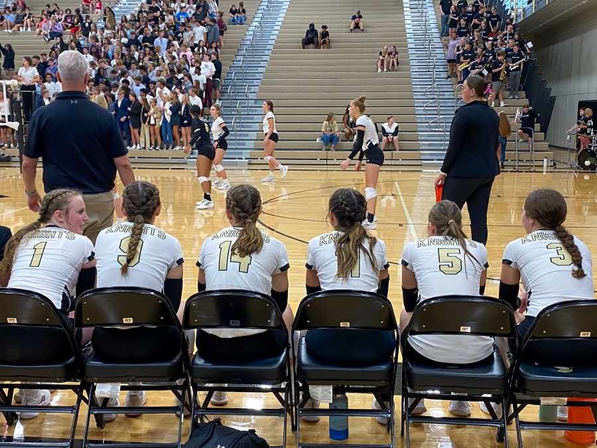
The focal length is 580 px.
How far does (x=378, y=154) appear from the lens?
24.3ft

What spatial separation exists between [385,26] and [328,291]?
69.1 ft

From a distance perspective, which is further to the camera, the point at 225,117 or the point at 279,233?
the point at 225,117

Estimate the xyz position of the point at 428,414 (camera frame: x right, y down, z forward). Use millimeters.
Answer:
(685, 1000, 3064)

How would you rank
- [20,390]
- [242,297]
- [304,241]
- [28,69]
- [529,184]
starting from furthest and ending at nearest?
[28,69], [529,184], [304,241], [20,390], [242,297]

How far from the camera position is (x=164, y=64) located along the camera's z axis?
17.6m

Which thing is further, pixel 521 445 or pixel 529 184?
pixel 529 184

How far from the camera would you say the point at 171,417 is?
3.07 metres

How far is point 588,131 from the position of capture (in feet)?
47.0

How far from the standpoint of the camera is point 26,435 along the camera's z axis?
2.87 meters

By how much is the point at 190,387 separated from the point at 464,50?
1692 centimetres

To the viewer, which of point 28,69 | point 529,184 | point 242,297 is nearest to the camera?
point 242,297

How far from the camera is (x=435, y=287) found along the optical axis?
267cm

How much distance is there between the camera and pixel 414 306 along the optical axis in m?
2.91

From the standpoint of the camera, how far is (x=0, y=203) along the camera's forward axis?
919cm

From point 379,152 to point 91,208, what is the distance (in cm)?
438

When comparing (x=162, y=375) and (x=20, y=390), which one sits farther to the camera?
(x=20, y=390)

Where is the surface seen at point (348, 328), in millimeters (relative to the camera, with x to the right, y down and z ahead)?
(218, 456, 2537)

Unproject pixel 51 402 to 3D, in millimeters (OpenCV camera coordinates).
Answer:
(-1351, 975, 3188)

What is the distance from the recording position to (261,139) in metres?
17.1

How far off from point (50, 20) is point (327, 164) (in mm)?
13780

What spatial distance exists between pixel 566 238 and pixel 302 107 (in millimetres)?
15773

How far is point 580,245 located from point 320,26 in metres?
20.7
